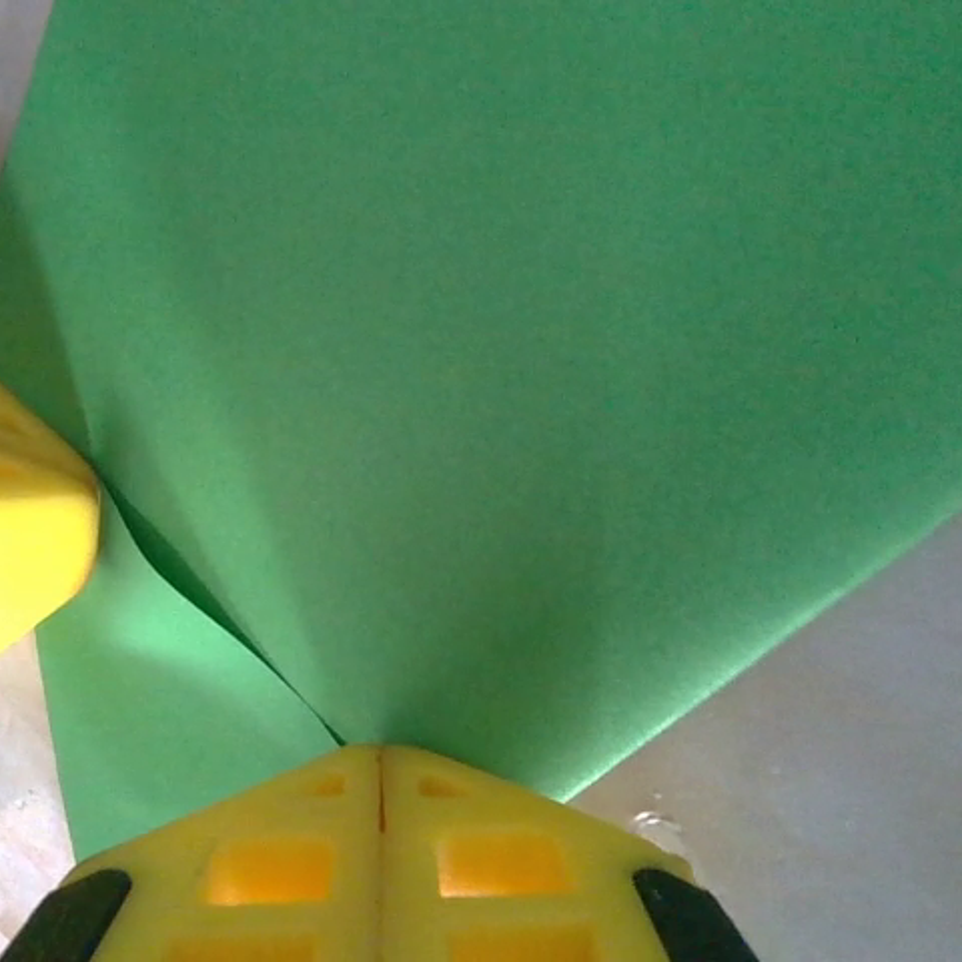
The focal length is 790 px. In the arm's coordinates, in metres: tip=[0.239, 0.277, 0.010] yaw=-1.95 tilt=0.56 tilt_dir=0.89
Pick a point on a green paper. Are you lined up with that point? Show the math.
Green paper: at (514, 351)
Spot straight below the gripper: (385, 779)
Offset right in the image ≈ 0.013 m
Offset up in the image ≈ 0.053 m
Image right, in the arm's axes = (cos(yaw), sin(yaw)) = (cos(-1.95), sin(-1.95)) = (-0.370, -0.929)
Image up, in the arm's axes = (-sin(yaw), cos(yaw)) = (0.929, -0.370)
Move = offset right * image right + offset up * image up = 0.013 * (-0.370, -0.929) + 0.053 * (0.929, -0.370) = (0.044, -0.032) m
Goal = tip + move = (0.239, 0.277) + (0.044, -0.032) = (0.283, 0.245) m
Length of the move = sqrt(0.044^2 + (-0.032)^2) = 0.054 m
Lined up (within 0.02 m)? 0.054 >= 0.02, so no
